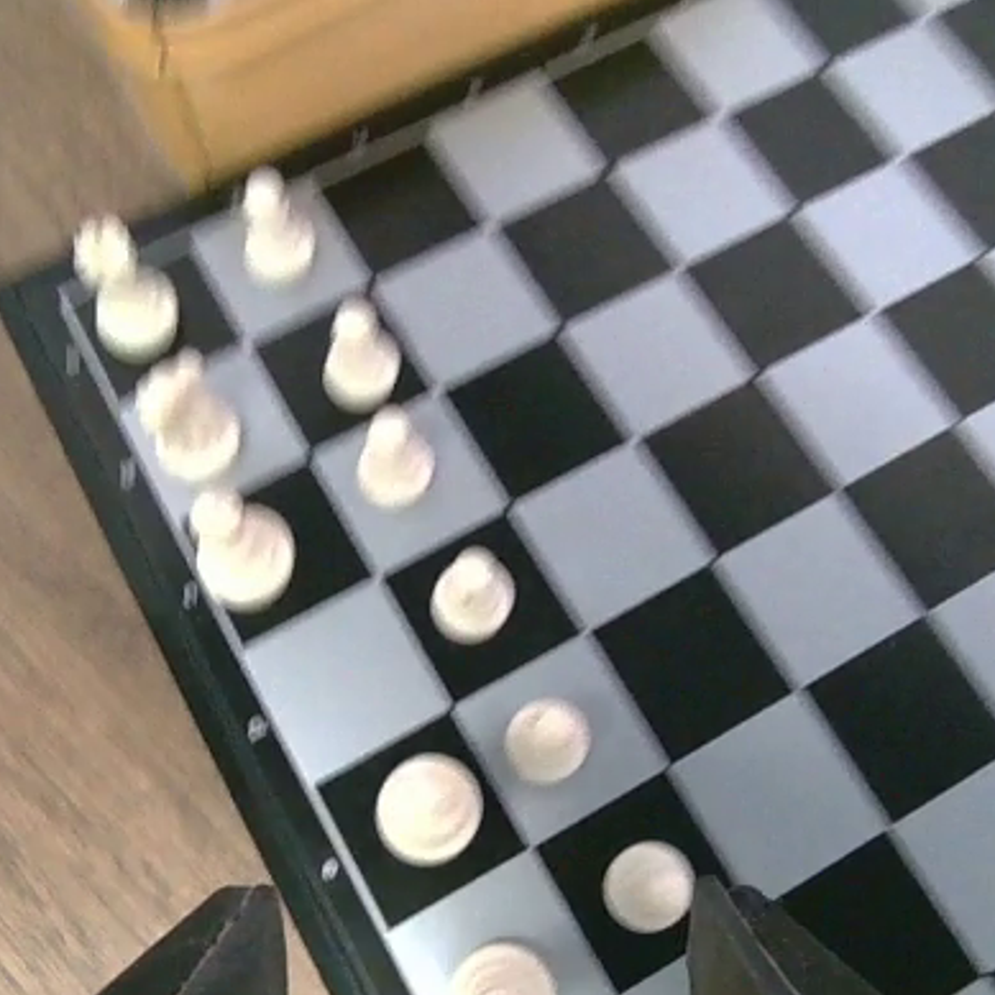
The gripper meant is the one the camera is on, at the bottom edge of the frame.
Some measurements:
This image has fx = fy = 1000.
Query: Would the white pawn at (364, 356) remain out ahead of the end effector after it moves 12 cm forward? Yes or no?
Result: yes
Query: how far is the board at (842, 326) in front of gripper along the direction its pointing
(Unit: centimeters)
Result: approximately 15.9 cm
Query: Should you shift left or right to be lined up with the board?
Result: right
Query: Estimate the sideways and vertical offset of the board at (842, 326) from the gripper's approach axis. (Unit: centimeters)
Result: 8.1 cm right / 3.0 cm up
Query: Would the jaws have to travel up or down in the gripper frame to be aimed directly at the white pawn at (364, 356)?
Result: up
